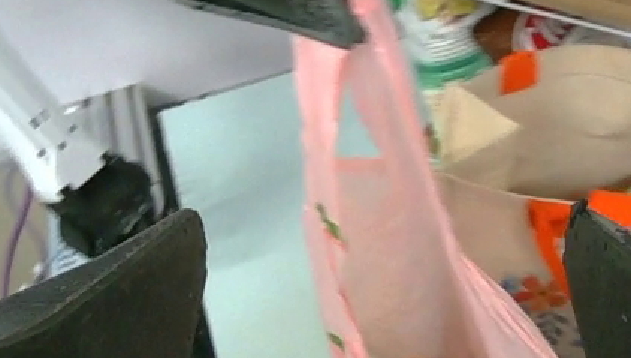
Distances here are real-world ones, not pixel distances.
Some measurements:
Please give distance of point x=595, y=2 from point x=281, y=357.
0.436 metres.

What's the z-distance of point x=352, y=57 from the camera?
0.253 metres.

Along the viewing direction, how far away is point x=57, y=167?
0.582 metres.

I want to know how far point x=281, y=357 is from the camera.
0.635 metres.

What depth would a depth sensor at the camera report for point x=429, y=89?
0.708 metres.

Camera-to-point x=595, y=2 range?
0.526 metres.

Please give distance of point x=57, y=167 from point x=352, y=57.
0.407 metres.

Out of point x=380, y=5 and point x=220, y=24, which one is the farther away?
Point x=220, y=24.

